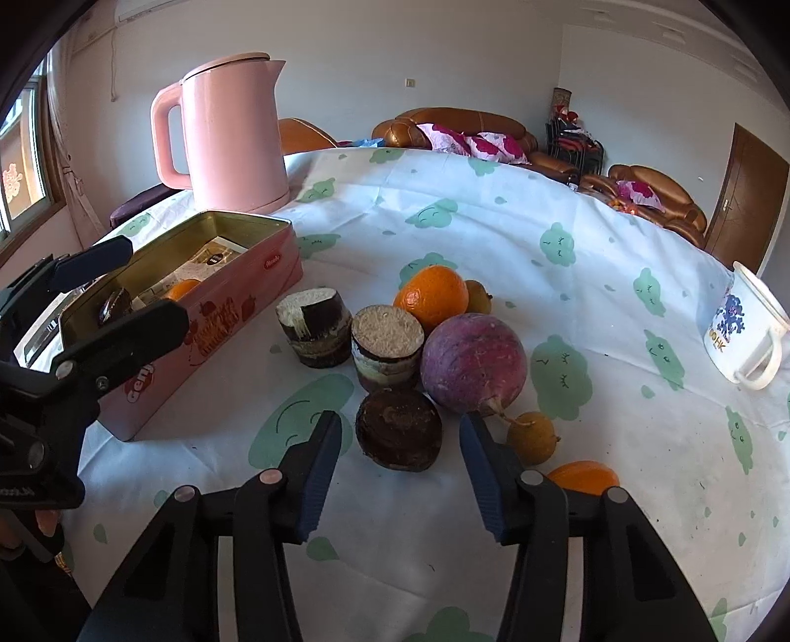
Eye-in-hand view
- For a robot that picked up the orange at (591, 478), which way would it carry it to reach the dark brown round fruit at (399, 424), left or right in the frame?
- left
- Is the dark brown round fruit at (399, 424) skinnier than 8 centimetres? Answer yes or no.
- yes
